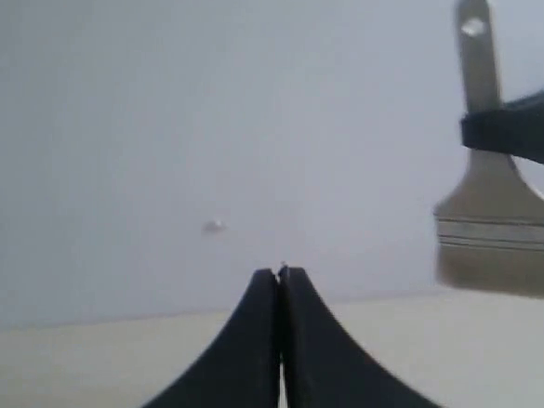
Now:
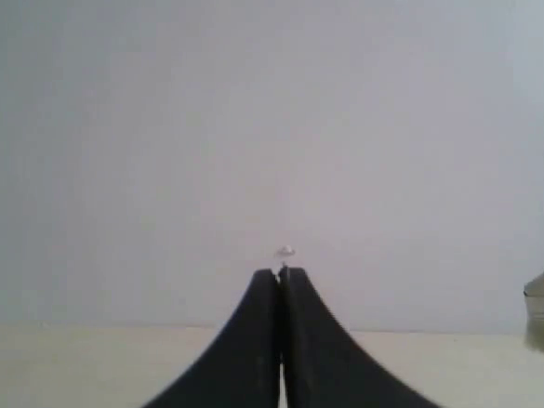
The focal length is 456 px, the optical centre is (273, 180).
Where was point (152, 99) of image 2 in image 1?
[36, 62]
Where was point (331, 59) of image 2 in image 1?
[264, 6]
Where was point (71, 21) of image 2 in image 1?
out of view
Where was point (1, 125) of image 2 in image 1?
out of view
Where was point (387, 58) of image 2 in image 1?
[330, 4]
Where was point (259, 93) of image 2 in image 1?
[177, 51]
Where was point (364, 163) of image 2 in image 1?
[309, 130]
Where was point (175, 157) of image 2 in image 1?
[75, 134]
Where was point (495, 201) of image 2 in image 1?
[451, 165]
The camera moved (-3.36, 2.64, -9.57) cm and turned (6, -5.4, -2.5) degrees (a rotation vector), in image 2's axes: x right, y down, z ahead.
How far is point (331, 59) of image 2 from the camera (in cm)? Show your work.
In image 1: (264, 6)
Lens distortion: small
Without the rotation = (264, 6) rotated by (-6, 5.4, 2.5) degrees = (313, 59)
Parallax in x = 313 - 331 = -18 px
Pixels from centre = 313 - 273 = 40 px
Depth = (focal length * move right - pixels from centre * move ahead) / parallax = (456 * (-3.36) - 40 * (-9.57)) / (-18) = (-1532.16 - (-382.8)) / (-18) = -1149.36 / (-18) = 63.9 cm
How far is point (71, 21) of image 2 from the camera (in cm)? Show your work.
In image 1: out of view, so can't triangulate
Estimated depth ~ 56.7 cm
